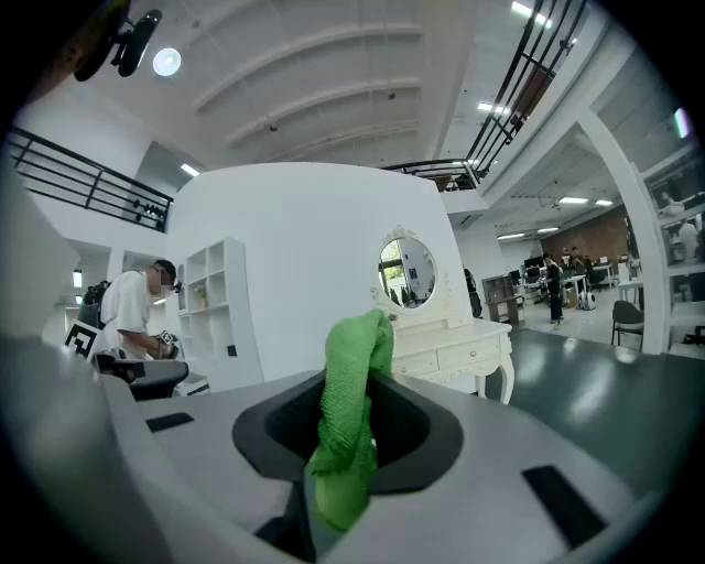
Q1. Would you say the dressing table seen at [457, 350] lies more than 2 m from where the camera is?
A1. nope

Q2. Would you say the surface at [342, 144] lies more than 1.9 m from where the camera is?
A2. yep

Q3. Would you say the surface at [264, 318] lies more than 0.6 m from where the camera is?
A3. yep

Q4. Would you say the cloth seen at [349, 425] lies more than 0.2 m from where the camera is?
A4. nope

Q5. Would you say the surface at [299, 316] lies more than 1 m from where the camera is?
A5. yep

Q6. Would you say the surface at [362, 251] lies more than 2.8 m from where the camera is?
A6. nope

